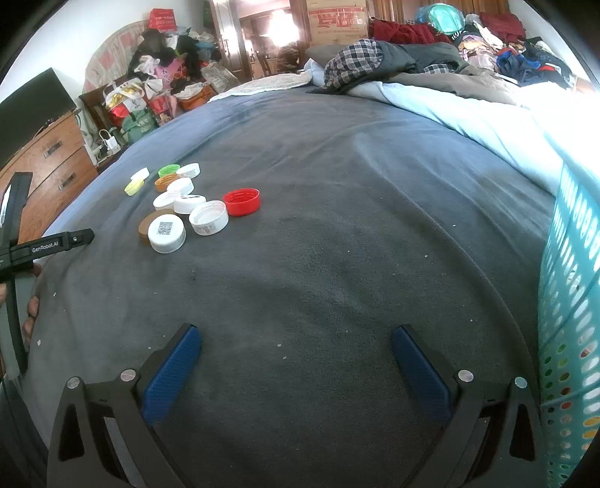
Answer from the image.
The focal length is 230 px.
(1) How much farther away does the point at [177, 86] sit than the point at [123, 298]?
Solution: 101.1 cm
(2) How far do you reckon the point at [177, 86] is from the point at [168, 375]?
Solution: 183.6 cm
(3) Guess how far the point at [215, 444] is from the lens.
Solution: 7.1 cm
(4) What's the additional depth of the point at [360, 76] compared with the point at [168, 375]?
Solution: 40.7 cm
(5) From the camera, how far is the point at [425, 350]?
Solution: 7.6 cm
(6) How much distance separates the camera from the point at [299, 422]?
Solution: 7.8 cm
